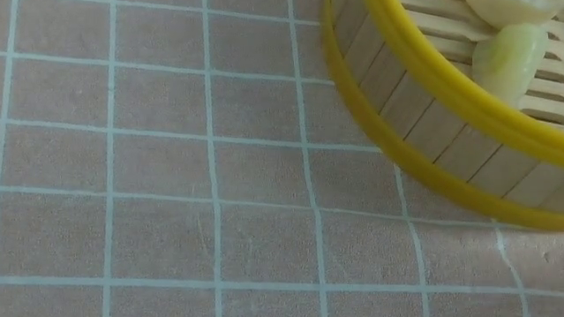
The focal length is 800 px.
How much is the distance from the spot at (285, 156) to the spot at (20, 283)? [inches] 5.6 in
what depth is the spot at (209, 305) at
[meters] 0.343 m
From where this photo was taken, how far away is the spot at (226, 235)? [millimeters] 363 mm
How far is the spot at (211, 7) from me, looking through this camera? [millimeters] 435 mm
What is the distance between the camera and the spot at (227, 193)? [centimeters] 37.5 cm
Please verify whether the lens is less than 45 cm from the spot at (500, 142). yes
